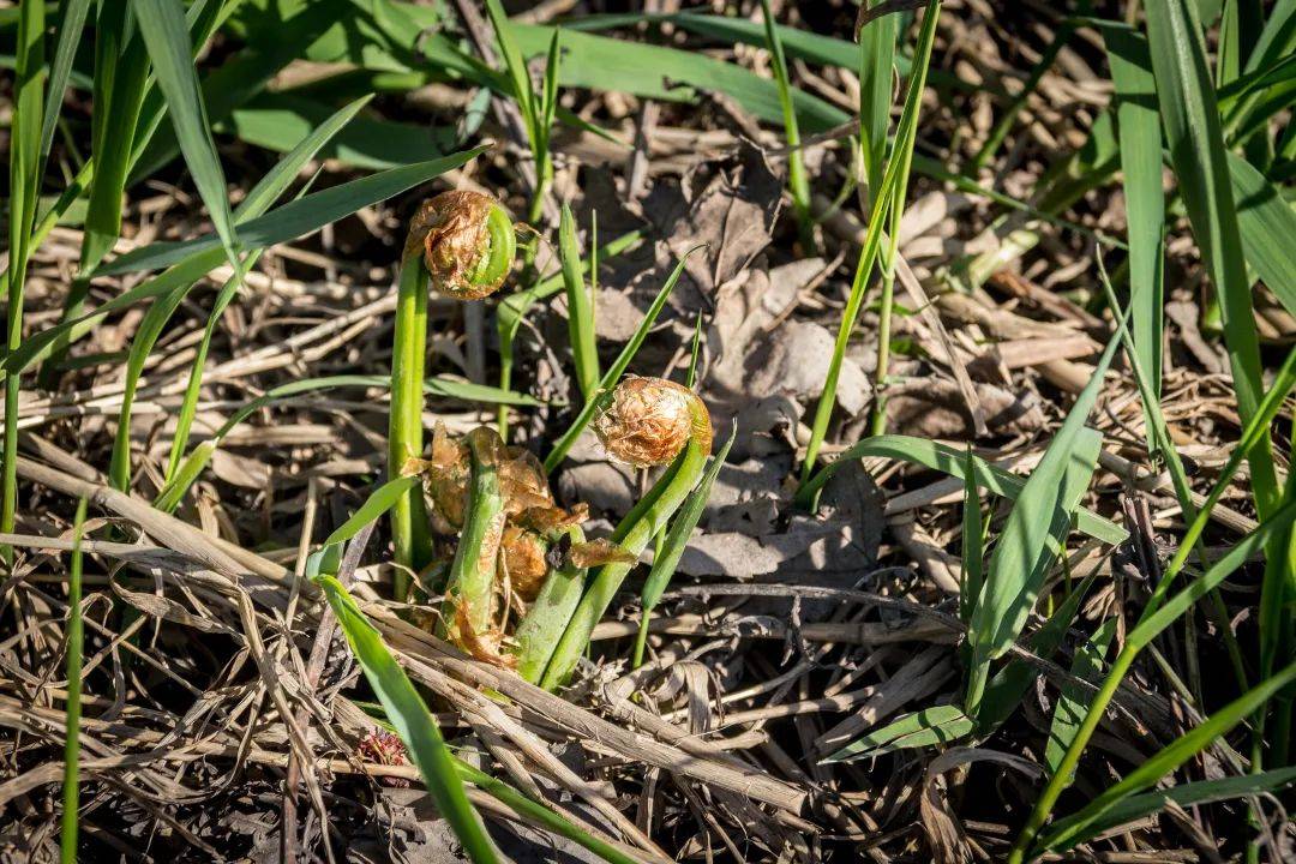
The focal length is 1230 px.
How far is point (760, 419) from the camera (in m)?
0.328
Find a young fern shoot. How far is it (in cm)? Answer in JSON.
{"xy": [454, 273], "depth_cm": 25.3}
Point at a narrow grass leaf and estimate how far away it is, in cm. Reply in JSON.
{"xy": [295, 213], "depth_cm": 25.5}
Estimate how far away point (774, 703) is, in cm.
29.7
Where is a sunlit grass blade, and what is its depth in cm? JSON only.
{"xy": [1175, 461], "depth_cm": 26.5}
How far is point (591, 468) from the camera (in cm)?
32.1
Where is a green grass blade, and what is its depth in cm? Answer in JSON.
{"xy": [226, 295], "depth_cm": 27.8}
